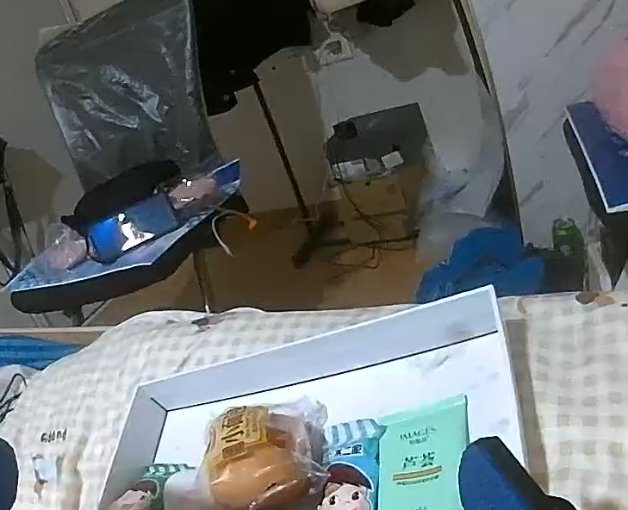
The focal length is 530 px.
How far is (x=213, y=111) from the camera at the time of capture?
4.899 ft

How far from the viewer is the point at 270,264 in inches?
73.77

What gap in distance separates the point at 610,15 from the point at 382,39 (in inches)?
33.16

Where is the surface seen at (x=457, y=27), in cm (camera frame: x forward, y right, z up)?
(153.8, 47.0, 71.7)

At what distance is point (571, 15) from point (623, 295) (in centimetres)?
97.2

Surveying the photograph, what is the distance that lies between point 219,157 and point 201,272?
0.293m

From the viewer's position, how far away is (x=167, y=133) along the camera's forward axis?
46.92 inches

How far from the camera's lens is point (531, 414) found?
0.254 metres

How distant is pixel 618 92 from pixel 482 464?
704 mm

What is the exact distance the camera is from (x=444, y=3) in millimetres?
1493

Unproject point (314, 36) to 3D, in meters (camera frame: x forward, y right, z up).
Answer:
(1.730, 0.021, 0.752)

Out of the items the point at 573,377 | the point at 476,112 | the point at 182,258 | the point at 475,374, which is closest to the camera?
the point at 573,377

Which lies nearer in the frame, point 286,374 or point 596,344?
point 596,344

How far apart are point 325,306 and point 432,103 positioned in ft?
2.516

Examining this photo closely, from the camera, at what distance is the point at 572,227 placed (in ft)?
3.826

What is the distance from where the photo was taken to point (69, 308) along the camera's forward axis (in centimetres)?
95.0

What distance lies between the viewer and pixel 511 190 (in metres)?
1.320

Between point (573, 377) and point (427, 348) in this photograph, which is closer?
point (573, 377)

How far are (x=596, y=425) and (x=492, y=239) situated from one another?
118.7 centimetres

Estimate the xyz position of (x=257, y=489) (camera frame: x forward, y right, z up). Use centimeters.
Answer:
(24.8, -2.6, -11.8)

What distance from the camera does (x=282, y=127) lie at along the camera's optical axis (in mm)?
1862

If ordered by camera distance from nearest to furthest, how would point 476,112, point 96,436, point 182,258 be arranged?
point 96,436 < point 182,258 < point 476,112

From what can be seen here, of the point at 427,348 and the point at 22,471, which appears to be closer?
the point at 427,348
